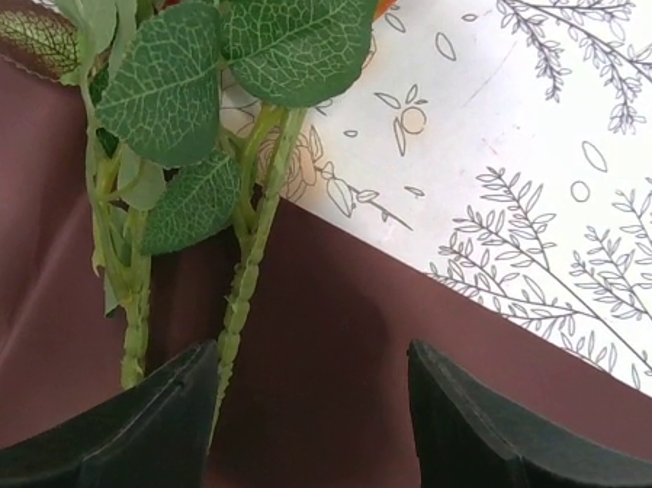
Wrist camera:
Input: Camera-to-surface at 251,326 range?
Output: Its depth is about 16.4 cm.
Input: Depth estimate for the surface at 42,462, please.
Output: It's about 6.9 cm away.
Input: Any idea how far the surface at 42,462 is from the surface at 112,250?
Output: My estimate is 8.0 cm.
